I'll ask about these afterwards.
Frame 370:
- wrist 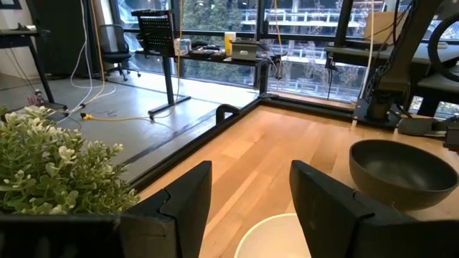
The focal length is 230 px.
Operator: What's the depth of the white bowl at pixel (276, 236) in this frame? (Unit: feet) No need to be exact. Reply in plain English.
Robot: The white bowl at pixel (276, 236) sits about 1 ft away.
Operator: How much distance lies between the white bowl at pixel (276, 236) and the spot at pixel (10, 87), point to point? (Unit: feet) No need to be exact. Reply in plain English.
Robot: Roughly 14 ft.
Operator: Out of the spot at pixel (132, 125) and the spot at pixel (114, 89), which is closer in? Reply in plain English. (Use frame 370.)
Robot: Looks like the spot at pixel (132, 125).
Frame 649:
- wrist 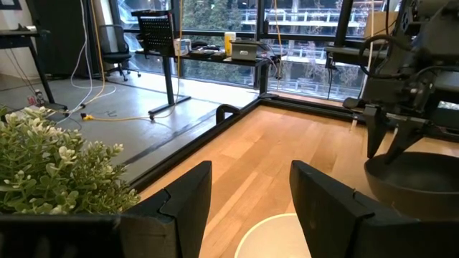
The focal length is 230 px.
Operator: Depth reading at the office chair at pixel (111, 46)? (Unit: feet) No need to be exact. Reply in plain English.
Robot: Depth: 12 ft.
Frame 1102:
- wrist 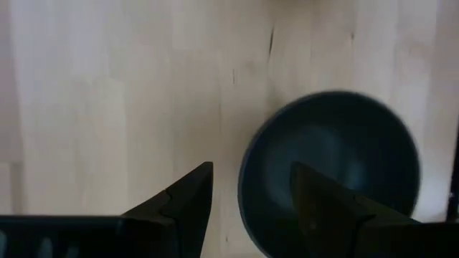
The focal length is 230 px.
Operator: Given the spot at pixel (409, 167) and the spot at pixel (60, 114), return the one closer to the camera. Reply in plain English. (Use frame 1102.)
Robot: The spot at pixel (409, 167), I think.
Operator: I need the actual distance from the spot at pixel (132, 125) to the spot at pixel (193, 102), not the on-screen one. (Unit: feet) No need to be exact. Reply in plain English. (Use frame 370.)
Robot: That's roughly 3 ft.
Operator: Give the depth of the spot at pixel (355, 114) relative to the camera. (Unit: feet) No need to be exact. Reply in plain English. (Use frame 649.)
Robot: It's roughly 2 ft from the lens.
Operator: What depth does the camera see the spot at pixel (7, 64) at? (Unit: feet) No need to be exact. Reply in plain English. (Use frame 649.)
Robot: Roughly 11 ft from the viewpoint.
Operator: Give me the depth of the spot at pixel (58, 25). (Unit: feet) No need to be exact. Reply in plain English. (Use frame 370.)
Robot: 10 ft.
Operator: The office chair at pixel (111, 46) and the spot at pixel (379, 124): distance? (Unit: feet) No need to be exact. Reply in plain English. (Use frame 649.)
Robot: Around 13 ft, point to point.
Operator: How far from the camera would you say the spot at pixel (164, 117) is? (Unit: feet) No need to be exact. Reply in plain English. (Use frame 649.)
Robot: The depth is 9 ft.
